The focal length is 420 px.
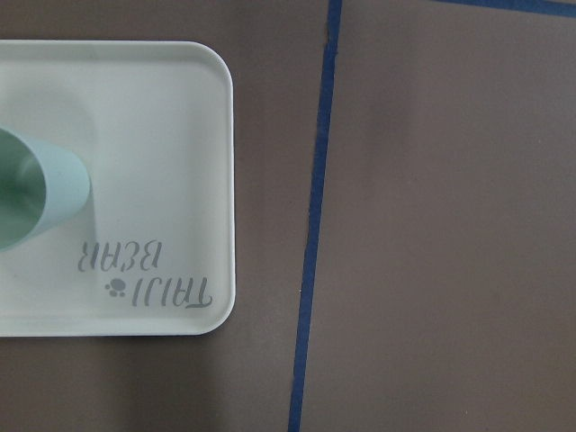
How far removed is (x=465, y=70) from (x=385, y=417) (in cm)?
29.6

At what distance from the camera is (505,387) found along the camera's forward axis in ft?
1.186

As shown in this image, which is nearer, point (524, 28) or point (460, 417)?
point (524, 28)

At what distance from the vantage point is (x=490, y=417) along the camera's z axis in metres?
0.364

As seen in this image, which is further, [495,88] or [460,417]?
[460,417]

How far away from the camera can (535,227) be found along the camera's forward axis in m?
0.347

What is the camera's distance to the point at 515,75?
33.2 centimetres

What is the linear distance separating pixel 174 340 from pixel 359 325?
0.154 metres

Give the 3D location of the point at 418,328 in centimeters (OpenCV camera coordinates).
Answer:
(10.9, 9.6, 35.2)

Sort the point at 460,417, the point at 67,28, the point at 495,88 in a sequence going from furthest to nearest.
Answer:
the point at 460,417 > the point at 495,88 > the point at 67,28

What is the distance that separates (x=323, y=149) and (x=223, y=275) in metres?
0.129

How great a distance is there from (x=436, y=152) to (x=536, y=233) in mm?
111

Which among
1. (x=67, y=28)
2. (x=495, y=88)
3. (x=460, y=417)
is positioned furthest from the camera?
(x=460, y=417)

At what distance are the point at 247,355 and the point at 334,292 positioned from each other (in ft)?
0.295

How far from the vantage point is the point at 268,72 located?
1.056ft

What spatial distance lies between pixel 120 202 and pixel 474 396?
0.340m

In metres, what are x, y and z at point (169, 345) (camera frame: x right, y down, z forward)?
(-0.098, 0.107, 0.342)

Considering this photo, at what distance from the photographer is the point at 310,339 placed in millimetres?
348

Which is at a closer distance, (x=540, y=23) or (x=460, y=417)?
(x=540, y=23)

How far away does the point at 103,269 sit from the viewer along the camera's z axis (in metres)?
0.332

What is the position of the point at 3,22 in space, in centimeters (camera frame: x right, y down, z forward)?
(-21.3, -14.3, 30.8)

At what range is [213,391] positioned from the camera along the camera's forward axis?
0.349 m

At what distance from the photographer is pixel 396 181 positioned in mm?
337
